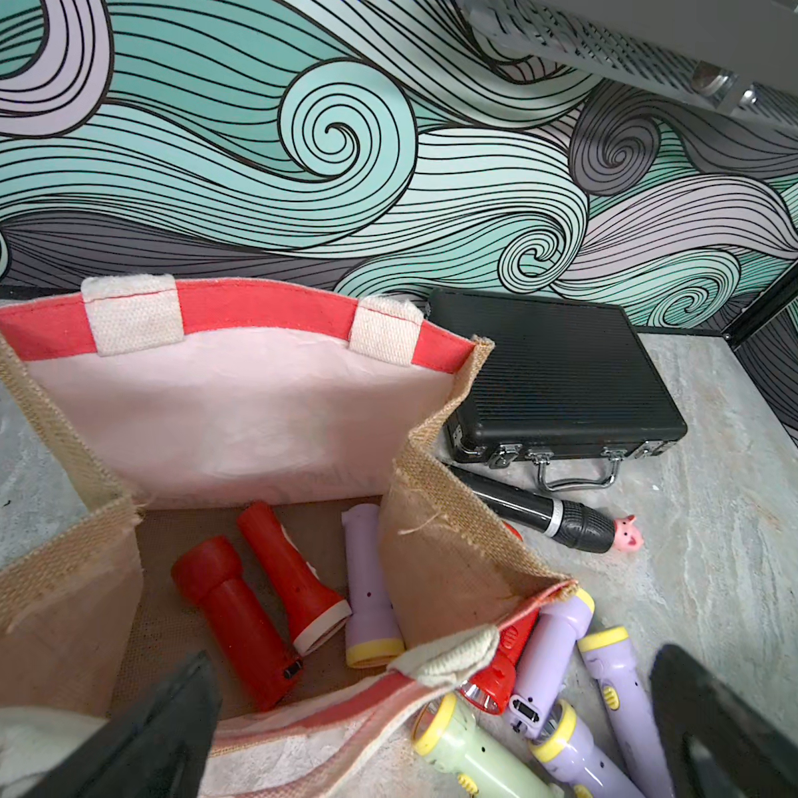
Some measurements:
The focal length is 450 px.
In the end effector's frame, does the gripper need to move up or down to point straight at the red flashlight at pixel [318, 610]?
Down
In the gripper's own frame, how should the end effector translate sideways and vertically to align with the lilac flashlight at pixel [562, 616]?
Right 11.8 cm, then down 25.3 cm
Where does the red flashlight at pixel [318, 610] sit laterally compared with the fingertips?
Left 8.6 cm
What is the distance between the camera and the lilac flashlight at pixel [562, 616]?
40.5 cm
